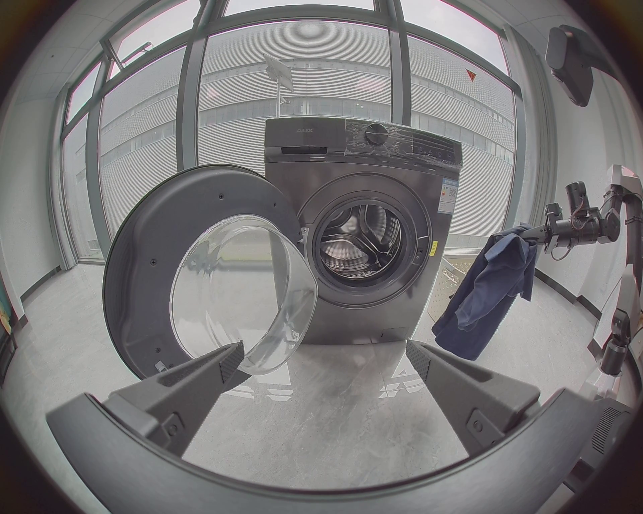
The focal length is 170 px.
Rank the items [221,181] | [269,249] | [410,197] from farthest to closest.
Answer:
[410,197] > [269,249] > [221,181]

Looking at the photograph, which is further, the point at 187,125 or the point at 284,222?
the point at 187,125

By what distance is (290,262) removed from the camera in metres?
0.369

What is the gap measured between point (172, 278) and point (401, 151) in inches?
21.79

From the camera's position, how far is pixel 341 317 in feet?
2.095

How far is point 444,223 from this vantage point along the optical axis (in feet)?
1.592

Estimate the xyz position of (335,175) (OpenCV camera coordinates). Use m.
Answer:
(0.040, -0.215, 0.438)

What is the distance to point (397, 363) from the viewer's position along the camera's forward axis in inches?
24.61

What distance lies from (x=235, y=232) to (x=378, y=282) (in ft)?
1.606

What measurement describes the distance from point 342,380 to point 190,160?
1.570 metres

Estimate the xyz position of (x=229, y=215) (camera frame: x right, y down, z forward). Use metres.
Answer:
(-0.142, -0.063, 0.248)

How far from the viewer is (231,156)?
3.446 feet

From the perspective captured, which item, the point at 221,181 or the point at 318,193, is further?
the point at 318,193

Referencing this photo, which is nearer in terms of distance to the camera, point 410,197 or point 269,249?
point 269,249

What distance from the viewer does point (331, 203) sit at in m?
0.476

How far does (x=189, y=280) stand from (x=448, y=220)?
0.669m

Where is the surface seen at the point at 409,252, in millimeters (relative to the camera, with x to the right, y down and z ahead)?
(289, -12, 534)

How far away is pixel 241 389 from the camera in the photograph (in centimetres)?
50.7

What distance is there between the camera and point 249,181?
266 millimetres

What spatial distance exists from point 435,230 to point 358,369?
591mm

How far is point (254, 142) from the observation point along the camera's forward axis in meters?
1.018

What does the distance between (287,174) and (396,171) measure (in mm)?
298

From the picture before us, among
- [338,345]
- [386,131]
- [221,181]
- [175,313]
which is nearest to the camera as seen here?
[175,313]
